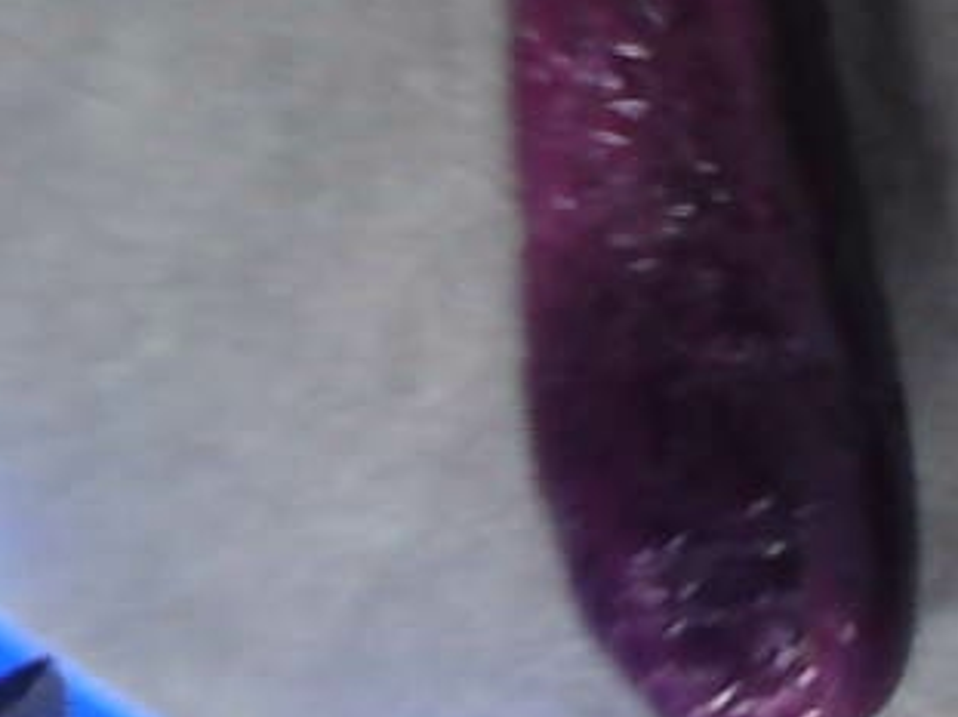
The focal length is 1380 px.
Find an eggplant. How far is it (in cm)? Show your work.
Position in the image: (694, 278)
Edges: (521, 246), (854, 199)
Span in the image = √((854 - 521)² + (246 - 199)²) = 336 px
Physical span ≈ 3.9 cm
Distance from the camera = focal length · physical span / span in the image = 1380 · 3.9 / 336 = 16.0 cm
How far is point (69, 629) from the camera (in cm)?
22.0
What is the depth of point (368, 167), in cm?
19.8
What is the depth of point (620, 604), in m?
0.158
